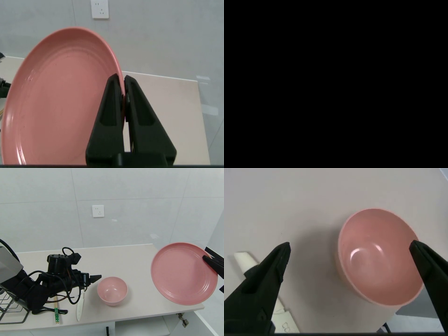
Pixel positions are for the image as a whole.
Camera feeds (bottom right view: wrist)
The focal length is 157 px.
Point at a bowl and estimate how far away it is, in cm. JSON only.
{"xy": [379, 273], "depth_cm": 29.2}
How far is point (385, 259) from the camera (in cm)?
29.6
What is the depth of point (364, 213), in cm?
25.0
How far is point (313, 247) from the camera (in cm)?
27.8
